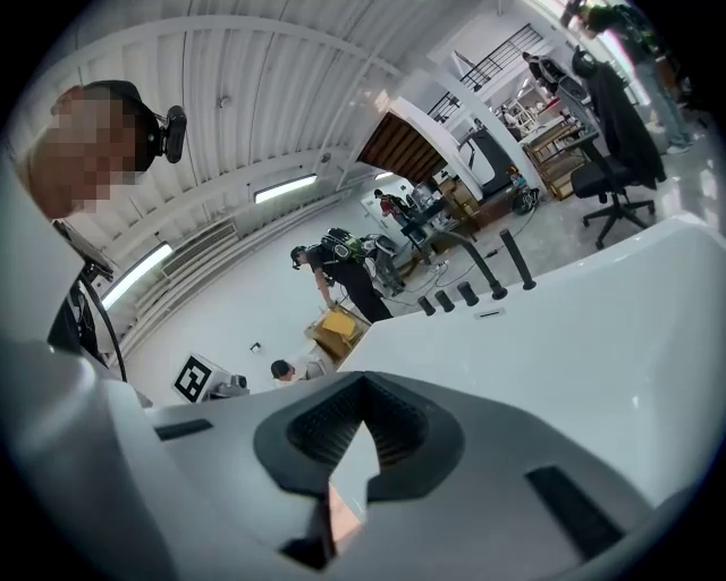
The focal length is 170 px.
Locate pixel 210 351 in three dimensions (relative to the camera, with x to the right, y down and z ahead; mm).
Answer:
(-2337, 1002, 2021)

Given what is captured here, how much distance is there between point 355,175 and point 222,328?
423.8cm

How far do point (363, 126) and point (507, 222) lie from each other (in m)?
2.798

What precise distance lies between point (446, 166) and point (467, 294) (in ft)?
11.445

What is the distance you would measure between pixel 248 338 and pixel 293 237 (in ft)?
6.833

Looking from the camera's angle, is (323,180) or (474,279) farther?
(323,180)

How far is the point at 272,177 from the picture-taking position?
7.095 feet

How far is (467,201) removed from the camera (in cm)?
246.4

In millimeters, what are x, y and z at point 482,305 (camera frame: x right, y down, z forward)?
(394, 66, 501)

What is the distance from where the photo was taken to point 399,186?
4.295 meters

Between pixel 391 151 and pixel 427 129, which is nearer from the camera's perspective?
pixel 427 129

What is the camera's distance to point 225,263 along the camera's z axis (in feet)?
8.034

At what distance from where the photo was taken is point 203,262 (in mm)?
1938

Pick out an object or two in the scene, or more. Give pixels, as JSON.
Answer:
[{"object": "tub wall", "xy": [601, 329]}]

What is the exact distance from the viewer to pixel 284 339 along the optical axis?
8.746 ft

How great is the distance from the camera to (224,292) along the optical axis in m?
2.386

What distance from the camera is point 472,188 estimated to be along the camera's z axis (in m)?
2.360
